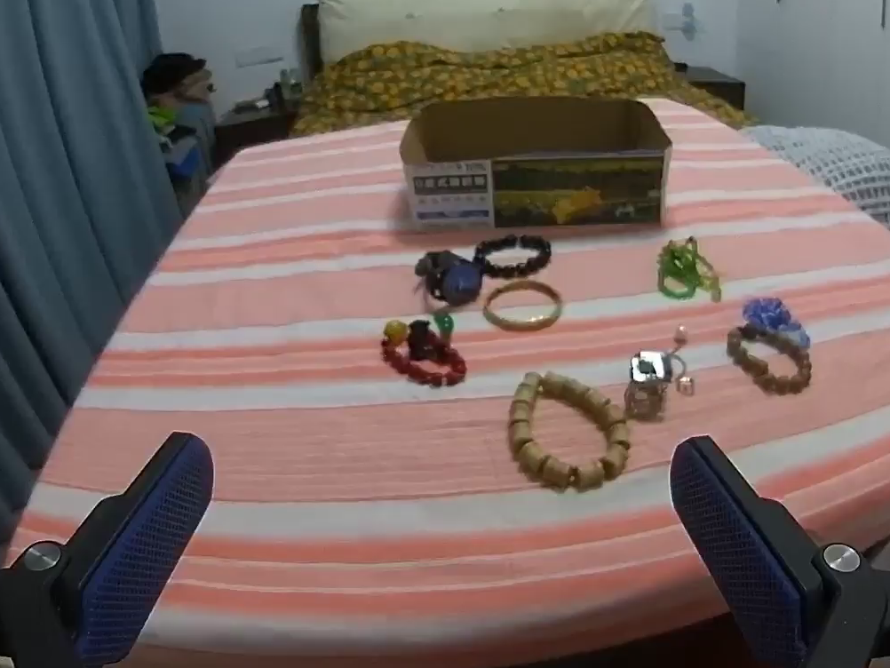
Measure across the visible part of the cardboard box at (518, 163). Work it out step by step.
Real span ≈ 28.0 cm
Opposite edges: (402, 163), (668, 163)
Apparent span = 668 - 402 = 266 px
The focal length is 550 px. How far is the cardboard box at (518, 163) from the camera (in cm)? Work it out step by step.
Depth = focal length * real span / apparent span = 550 * 28.0 / 266 = 57.9 cm
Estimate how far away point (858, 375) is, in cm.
33.5
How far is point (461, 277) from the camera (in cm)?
46.8
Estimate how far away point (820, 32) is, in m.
1.934
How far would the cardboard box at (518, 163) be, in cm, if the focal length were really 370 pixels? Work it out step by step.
Depth = focal length * real span / apparent span = 370 * 28.0 / 266 = 38.9 cm
